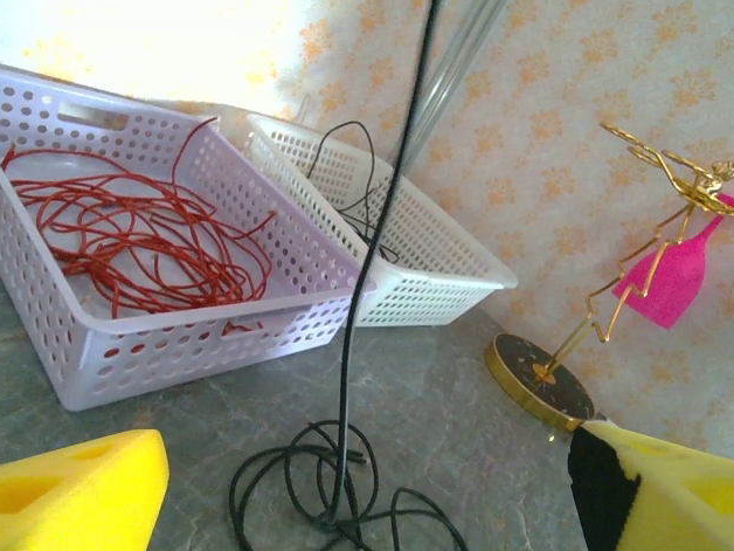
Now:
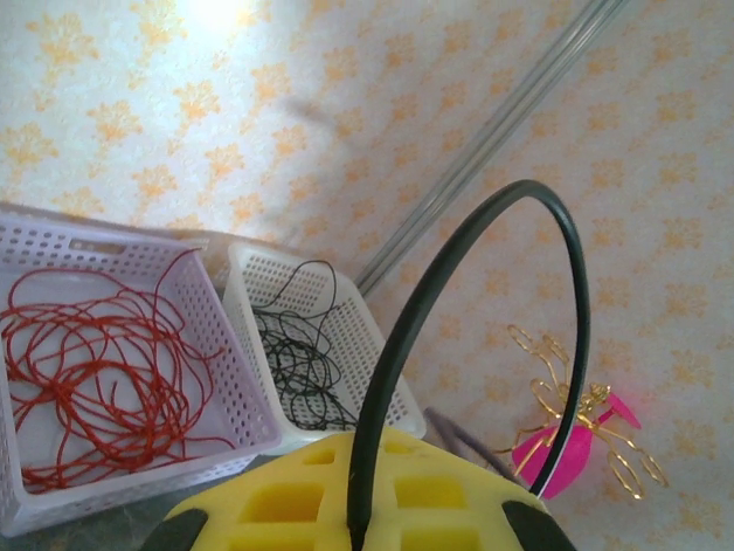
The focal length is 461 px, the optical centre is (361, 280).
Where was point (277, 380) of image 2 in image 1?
hidden
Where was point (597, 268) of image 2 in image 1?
[668, 68]
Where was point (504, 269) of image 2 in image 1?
[553, 107]
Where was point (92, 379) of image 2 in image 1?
[127, 253]
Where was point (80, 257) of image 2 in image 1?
[74, 133]
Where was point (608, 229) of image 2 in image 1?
[674, 20]
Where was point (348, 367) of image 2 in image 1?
[404, 246]
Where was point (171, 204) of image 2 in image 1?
[171, 61]
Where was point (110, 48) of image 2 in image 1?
out of view
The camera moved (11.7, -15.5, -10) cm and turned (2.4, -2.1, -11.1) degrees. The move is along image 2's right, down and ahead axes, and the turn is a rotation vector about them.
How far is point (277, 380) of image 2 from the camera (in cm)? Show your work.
In image 1: hidden, so can't triangulate
Estimated depth ≈ 69.0 cm
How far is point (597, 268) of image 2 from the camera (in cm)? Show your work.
In image 1: (668, 68)
Lens distortion: small
Without the rotation = (668, 68) rotated by (-2.4, 2.1, 11.1) degrees = (722, 150)
Disparity in x = 722 - 597 = 125 px
Pixels from centre = 722 - 361 = 361 px
Depth = (focal length × move right - pixels from centre × move ahead) / disparity = (461 × 11.7 - 361 × (-10)) / 125 = (5393.7 - (-3610)) / 125 = 9003.7 / 125 = 72.0 cm
